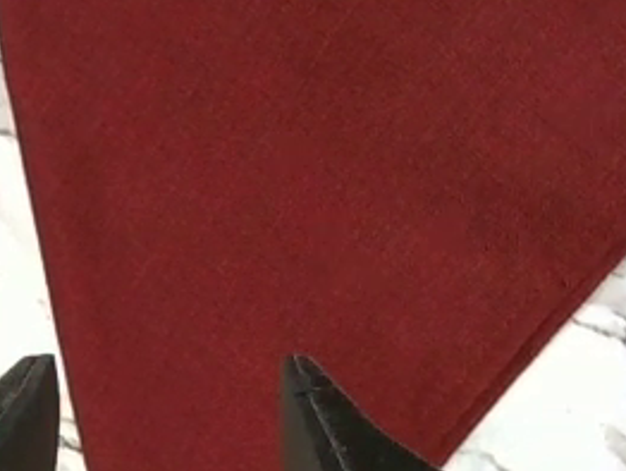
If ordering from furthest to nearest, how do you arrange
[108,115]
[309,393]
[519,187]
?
1. [108,115]
2. [519,187]
3. [309,393]

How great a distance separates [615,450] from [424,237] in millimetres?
73

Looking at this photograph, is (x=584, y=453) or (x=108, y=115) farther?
(x=108, y=115)

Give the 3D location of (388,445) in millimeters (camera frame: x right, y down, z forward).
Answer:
(8, 23, 105)

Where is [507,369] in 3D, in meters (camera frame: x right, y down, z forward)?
(0.050, 0.035, 0.252)

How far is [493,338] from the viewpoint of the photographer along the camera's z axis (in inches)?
9.88

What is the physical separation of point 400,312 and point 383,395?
0.97 inches

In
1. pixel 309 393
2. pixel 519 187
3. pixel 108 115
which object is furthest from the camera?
pixel 108 115

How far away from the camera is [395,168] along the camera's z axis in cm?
25.2

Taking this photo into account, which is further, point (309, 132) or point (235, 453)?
point (235, 453)

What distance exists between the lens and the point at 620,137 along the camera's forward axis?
233 millimetres

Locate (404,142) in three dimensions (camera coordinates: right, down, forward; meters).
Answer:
(0.023, -0.024, 0.250)

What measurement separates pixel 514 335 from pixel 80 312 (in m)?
0.13

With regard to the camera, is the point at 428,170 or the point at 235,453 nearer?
the point at 428,170

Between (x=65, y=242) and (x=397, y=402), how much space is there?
0.11m

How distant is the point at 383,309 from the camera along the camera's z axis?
10.21 inches

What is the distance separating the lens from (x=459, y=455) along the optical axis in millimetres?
263

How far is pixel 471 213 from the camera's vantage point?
0.25 metres

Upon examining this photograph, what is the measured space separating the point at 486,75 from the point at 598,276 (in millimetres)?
57

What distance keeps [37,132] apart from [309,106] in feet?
0.28

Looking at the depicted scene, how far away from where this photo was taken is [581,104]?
235mm

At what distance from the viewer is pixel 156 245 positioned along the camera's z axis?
27.7 cm

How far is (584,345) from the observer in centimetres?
24.7
